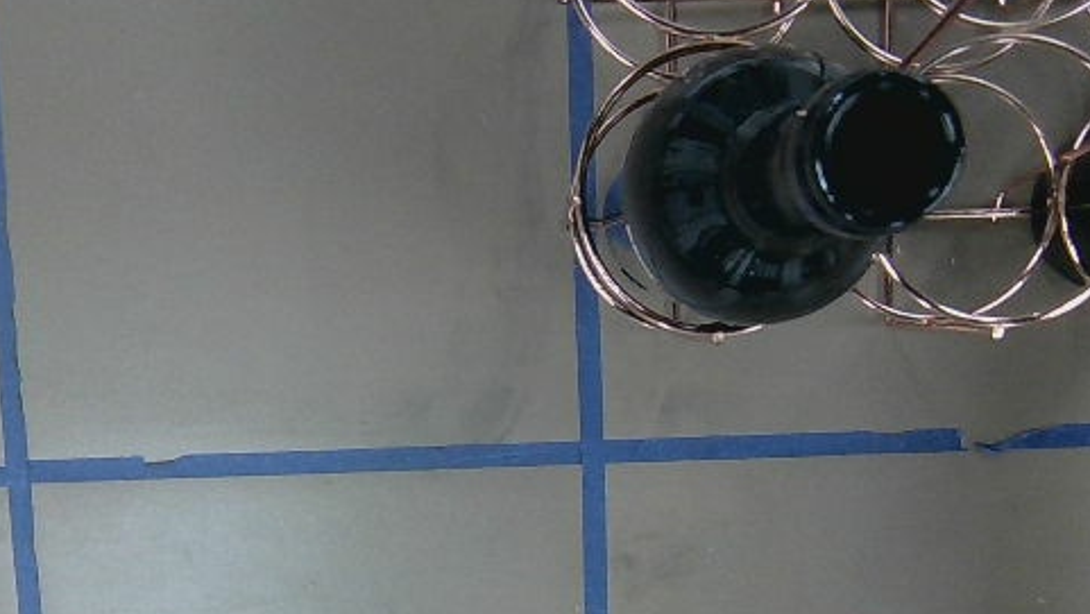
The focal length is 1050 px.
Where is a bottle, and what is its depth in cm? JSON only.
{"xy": [742, 236], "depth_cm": 25.0}
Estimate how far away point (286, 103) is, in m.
0.42
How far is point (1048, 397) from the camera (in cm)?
43.3
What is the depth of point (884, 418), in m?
0.44
